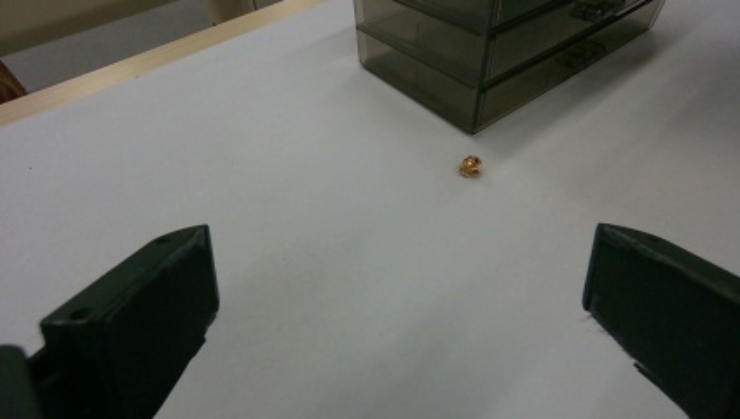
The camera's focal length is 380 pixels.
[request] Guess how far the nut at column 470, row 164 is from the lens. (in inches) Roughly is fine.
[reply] about 9 inches
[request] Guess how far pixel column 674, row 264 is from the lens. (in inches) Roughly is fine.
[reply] about 3 inches
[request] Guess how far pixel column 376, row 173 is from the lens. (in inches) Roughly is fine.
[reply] about 10 inches
